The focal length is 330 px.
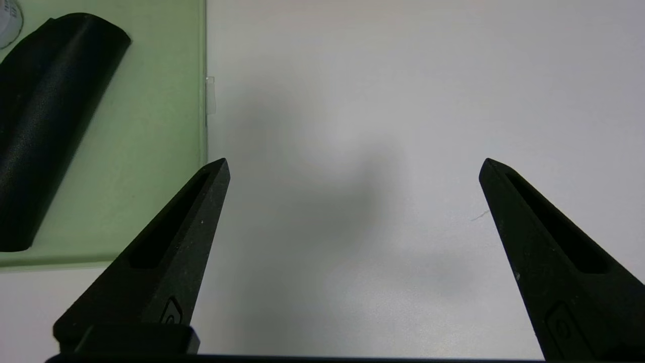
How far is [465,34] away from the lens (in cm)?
25.2

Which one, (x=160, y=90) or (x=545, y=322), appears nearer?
(x=545, y=322)

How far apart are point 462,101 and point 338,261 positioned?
15.0 cm

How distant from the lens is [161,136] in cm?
25.3

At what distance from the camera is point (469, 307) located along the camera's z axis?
0.22 metres

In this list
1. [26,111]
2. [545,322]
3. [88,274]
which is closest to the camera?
[545,322]

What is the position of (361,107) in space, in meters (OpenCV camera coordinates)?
(0.027, -0.058, 0.248)

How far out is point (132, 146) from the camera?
0.25m

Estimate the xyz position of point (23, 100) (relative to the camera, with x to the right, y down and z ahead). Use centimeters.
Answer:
(-20.5, -5.7, 22.0)

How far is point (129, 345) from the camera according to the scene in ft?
0.17

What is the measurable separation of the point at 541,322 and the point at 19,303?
33.0cm

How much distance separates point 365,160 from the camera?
24.2 cm

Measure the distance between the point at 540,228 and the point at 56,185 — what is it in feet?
1.00

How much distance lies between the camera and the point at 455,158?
0.24 meters

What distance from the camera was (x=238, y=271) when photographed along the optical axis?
236mm

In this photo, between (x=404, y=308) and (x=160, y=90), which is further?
(x=160, y=90)

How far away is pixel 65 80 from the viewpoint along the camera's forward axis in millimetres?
227

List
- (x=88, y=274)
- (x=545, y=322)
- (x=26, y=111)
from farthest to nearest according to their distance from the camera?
(x=88, y=274) > (x=26, y=111) > (x=545, y=322)

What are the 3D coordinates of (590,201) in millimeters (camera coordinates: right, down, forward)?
(186, 13, 228)

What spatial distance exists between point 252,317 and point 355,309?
0.238 ft

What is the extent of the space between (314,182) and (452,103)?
0.391ft

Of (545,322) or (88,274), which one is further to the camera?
(88,274)

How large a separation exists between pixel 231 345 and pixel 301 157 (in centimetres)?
14.3
